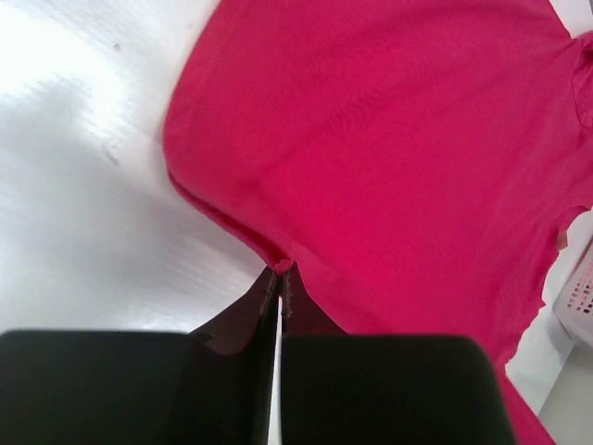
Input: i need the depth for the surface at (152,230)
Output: Approximately 22.7 centimetres
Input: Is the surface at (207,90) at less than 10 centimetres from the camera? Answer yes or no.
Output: No
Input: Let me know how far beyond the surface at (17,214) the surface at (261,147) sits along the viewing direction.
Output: Approximately 6.1 centimetres
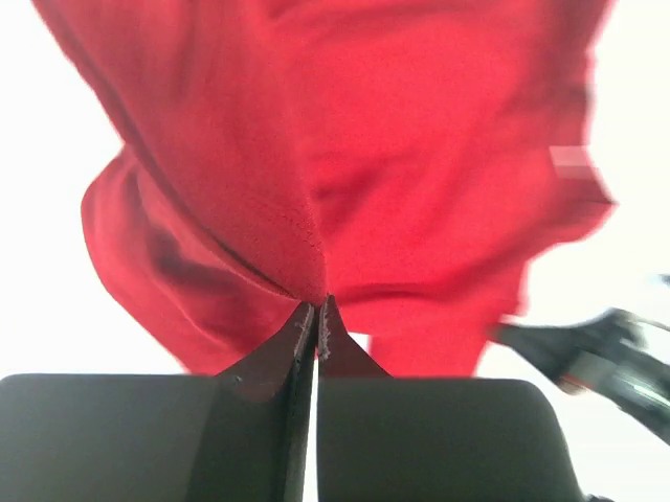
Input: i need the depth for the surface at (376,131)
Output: Approximately 32.1 centimetres
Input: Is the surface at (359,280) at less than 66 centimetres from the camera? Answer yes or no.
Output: Yes
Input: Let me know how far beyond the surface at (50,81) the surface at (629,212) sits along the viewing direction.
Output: Approximately 38.0 centimetres
